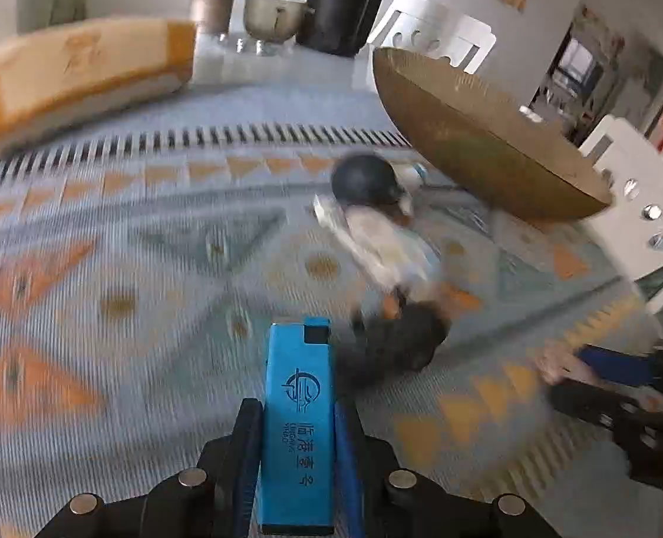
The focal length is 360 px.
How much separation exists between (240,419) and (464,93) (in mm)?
442

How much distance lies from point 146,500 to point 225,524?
0.018 meters

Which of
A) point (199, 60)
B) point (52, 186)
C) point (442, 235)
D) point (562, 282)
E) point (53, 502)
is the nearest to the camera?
point (53, 502)

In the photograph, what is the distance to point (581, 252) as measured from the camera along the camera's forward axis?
319mm

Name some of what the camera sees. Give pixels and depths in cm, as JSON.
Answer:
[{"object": "blue lighter", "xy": [298, 424], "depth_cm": 10.3}]

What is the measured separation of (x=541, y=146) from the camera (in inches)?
14.54

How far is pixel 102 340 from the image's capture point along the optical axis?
120mm

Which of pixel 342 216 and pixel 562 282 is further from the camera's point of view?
pixel 562 282

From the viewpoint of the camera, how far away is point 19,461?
0.077 meters

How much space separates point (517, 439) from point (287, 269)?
142 millimetres

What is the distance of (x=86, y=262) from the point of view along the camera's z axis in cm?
14.2

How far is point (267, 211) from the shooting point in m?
0.200

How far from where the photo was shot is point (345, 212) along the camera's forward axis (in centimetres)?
19.5

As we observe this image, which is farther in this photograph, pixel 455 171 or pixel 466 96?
pixel 466 96

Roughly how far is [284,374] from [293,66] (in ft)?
1.415

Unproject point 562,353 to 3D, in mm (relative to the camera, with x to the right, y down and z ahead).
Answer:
(149, 48, 193)

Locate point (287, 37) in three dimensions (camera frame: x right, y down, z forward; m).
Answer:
(-0.061, -0.386, 0.508)

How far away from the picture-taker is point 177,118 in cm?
25.0
